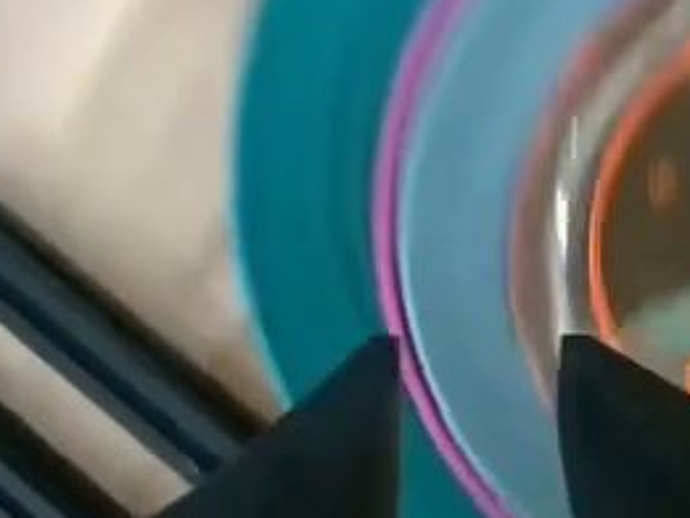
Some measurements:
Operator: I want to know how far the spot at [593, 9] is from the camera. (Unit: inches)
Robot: Maybe 7.4 in.
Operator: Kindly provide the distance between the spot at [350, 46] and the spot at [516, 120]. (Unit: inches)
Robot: Approximately 1.7 in.
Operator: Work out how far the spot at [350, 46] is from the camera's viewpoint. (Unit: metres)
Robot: Somewhere near 0.201 m.
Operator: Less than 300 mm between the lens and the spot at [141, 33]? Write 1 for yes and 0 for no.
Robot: 1
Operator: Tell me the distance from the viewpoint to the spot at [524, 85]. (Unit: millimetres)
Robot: I'd estimate 194 mm.
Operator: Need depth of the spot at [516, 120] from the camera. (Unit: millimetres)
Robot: The camera is 196 mm from the spot at [516, 120].
